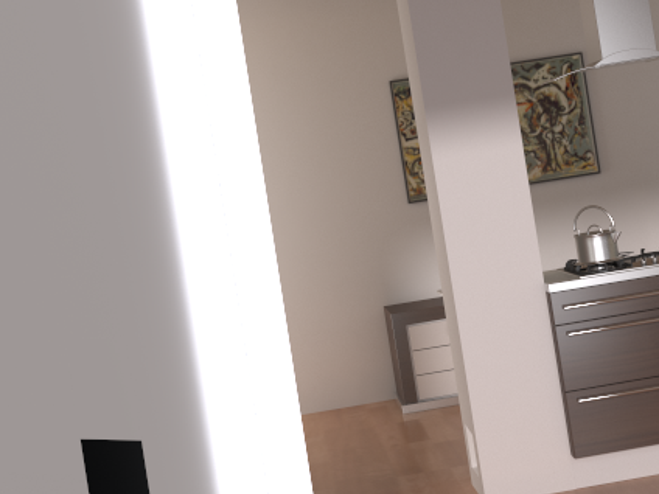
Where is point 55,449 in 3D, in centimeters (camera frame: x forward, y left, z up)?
(246, 48, -35)

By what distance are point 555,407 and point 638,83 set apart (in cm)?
356

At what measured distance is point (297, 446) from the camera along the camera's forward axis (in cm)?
251

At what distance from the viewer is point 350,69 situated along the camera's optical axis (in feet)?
28.9

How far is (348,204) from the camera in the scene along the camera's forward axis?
8870mm

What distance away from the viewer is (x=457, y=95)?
5922 millimetres

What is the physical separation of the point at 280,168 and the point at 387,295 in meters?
1.07

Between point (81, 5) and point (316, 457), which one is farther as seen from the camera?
point (316, 457)

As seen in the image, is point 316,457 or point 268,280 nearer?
point 268,280

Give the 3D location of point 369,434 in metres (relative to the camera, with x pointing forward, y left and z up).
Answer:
(7.96, -0.23, -1.07)

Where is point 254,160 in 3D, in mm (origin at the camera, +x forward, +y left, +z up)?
(2483, 136, 156)

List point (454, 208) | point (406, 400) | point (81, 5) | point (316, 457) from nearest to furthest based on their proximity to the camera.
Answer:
point (81, 5) < point (454, 208) < point (316, 457) < point (406, 400)

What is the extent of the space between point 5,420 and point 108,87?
610 mm

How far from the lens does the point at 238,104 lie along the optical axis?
2.48 meters

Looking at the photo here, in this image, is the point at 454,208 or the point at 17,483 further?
the point at 454,208

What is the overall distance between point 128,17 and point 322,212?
6.45 meters

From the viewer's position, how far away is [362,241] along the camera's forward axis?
889cm

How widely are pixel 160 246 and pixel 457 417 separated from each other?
18.9 feet

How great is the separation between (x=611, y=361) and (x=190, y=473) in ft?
12.3

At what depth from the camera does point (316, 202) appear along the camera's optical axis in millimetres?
8854

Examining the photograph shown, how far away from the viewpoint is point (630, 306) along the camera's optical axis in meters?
5.93

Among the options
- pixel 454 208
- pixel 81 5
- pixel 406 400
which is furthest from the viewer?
pixel 406 400

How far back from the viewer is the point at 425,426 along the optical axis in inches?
312
